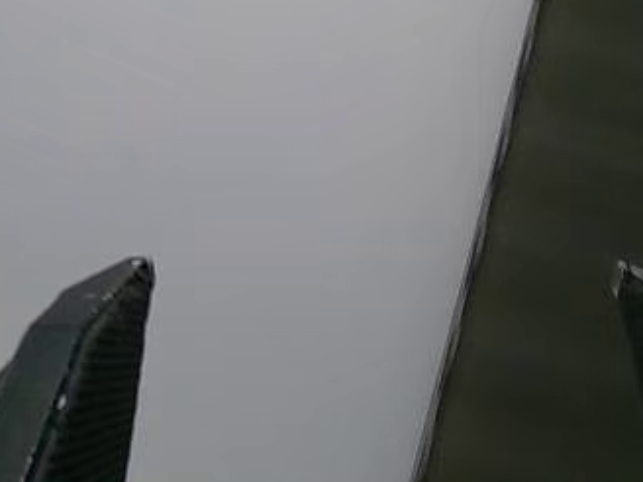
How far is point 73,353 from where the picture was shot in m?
0.084

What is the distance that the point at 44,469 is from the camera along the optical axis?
0.073m

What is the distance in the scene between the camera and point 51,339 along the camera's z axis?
0.282ft

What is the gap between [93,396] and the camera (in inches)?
3.34

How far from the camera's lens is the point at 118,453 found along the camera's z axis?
0.094 meters

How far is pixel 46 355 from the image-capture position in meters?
0.084

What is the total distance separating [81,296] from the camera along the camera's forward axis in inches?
3.76
